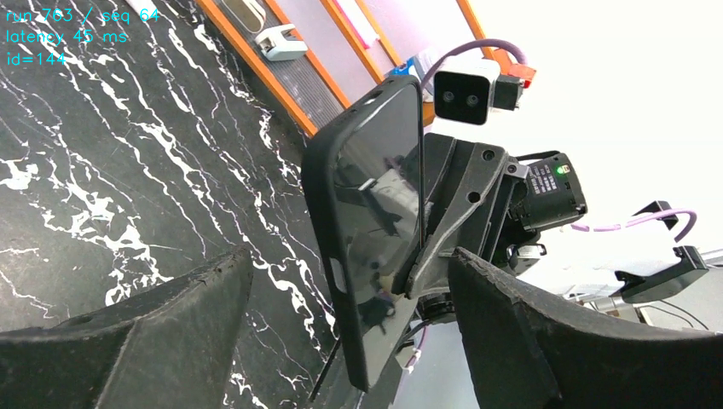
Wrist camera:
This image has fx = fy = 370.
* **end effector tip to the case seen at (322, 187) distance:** 4.4 cm
